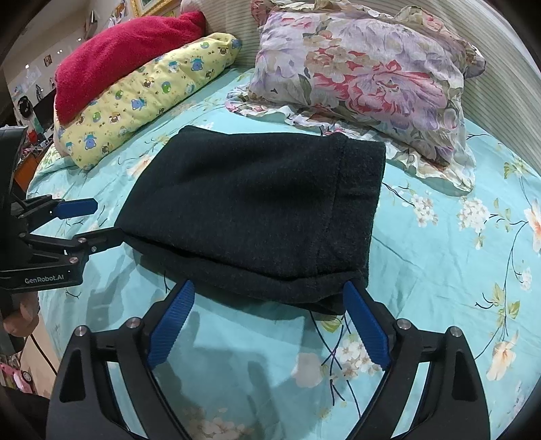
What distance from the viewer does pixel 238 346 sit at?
151mm

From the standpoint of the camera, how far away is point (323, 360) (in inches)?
5.41

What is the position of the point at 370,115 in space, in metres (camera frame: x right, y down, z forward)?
(0.140, -0.151, 0.237)

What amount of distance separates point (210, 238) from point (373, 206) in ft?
0.380

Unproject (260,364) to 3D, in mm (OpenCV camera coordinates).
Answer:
(-8, 114, 142)

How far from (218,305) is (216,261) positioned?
2.02 inches

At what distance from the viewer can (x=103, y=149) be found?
0.318 meters

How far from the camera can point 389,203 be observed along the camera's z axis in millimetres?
208

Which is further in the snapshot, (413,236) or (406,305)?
(413,236)

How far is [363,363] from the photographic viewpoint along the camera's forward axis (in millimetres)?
130

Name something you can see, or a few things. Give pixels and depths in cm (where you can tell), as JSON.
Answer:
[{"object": "pants", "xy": [256, 210], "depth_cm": 15.0}, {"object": "striped headboard", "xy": [500, 67]}]

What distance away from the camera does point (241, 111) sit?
329 mm

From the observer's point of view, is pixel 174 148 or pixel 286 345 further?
pixel 174 148

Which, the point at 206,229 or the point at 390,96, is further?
the point at 390,96

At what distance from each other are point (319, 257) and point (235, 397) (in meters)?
0.136

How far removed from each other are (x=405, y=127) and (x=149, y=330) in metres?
0.326

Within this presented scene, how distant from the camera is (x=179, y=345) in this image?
0.500ft

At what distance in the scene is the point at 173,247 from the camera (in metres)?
0.161
